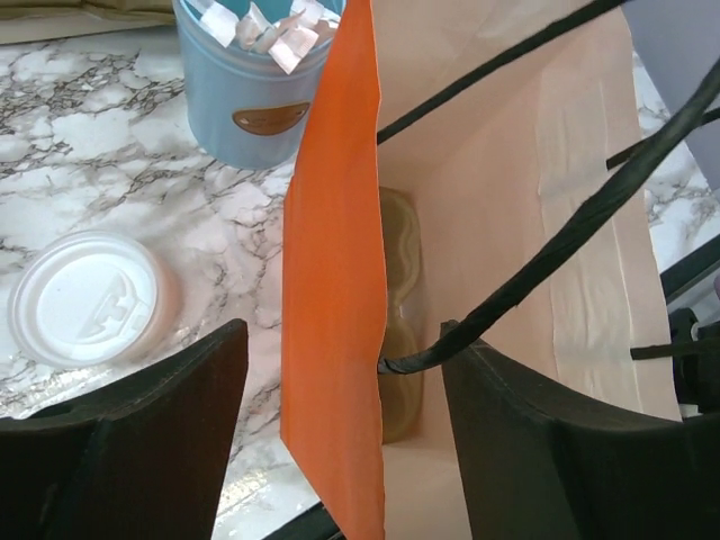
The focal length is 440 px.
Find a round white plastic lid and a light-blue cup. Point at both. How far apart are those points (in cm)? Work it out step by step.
Round white plastic lid: pixel (83, 303), depth: about 29.9 cm
Light-blue cup: pixel (249, 109), depth: about 30.5 cm
Gap in the image plane: about 17.5 cm
Depth gap = 30.5 - 29.9 = 0.6 cm
Distance = sqrt(gap in the image plane^2 + depth gap^2) = sqrt(17.5^2 + 0.6^2) = 17.5 cm
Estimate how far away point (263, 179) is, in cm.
40.2
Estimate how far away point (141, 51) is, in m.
0.39
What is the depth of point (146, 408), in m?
0.08
